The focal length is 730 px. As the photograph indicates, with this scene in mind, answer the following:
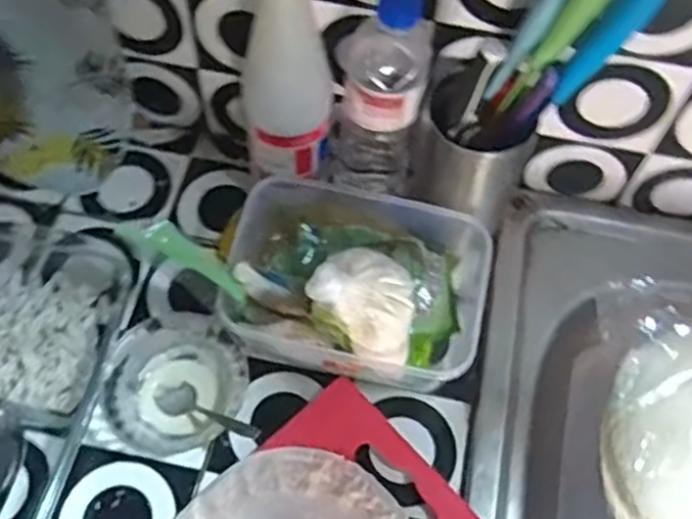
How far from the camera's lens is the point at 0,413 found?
57.4 cm

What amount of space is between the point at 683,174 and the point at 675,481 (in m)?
0.271

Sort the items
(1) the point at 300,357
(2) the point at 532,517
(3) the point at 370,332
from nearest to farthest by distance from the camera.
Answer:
(3) the point at 370,332
(1) the point at 300,357
(2) the point at 532,517

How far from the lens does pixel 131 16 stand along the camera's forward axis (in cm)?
62.2

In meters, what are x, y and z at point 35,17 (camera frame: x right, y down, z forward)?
(-0.273, -0.213, 0.642)

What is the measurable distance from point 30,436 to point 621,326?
0.469m

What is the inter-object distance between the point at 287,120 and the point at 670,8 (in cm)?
29.5

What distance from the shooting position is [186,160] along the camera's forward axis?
725 mm

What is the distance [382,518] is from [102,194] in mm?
393

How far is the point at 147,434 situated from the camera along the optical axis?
54.9 centimetres

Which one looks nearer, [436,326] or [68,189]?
[436,326]

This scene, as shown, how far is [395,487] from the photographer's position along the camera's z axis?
571 mm

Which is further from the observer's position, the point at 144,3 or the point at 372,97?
the point at 144,3

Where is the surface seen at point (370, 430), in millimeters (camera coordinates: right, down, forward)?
(20, 137, 590)

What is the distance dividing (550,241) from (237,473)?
34.3 cm

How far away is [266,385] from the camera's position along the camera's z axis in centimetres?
61.5

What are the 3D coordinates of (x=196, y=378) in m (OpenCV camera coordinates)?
(-0.123, 0.098, 0.605)

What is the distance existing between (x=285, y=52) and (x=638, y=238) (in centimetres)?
36.6

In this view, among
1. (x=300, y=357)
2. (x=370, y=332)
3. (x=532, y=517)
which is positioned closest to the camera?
(x=370, y=332)

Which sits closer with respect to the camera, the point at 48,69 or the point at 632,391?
the point at 632,391

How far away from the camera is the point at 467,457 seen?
1.902ft

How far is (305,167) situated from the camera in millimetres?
640

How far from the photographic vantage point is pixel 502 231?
671mm
